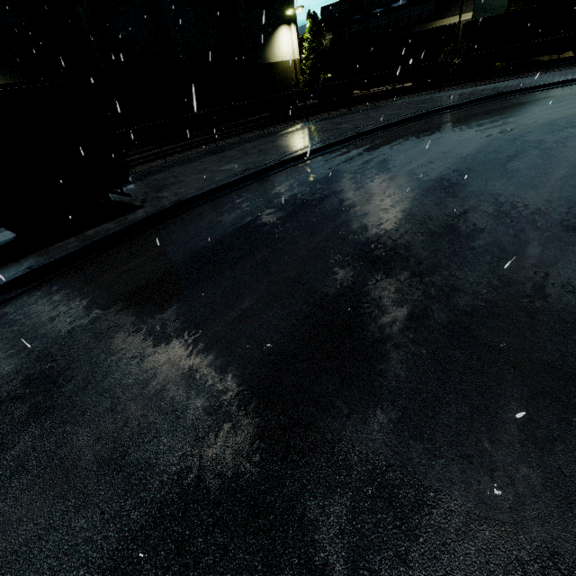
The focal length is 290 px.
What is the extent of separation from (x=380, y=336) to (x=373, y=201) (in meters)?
4.97

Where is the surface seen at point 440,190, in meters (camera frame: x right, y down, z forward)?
(4.02, -2.57, 7.59)

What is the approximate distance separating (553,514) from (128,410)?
4.26 metres

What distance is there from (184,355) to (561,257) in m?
6.08

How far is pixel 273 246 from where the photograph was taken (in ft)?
21.6

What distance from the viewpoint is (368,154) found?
1179 centimetres

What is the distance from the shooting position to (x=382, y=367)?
3.51 metres

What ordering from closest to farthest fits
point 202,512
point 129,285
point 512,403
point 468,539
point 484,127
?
point 468,539 < point 202,512 < point 512,403 < point 129,285 < point 484,127

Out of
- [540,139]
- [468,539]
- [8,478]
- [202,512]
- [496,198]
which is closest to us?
[468,539]

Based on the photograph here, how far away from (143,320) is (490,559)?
17.0 feet

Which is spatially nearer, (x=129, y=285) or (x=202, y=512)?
(x=202, y=512)

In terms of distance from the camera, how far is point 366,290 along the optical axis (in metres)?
4.75

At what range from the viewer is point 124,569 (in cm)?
235

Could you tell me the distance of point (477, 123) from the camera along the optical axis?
42.8 feet

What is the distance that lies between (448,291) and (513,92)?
21.1 meters

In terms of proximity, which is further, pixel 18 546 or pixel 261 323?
pixel 261 323

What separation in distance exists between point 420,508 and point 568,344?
8.70 feet

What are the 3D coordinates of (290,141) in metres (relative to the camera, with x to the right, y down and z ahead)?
(0.12, -7.92, 15.59)

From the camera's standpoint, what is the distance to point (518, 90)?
17.6 m

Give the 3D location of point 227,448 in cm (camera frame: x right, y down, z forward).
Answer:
(-64, 168, 301)

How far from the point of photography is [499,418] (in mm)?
2824

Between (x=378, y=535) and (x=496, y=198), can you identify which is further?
(x=496, y=198)

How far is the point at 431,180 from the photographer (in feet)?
27.1
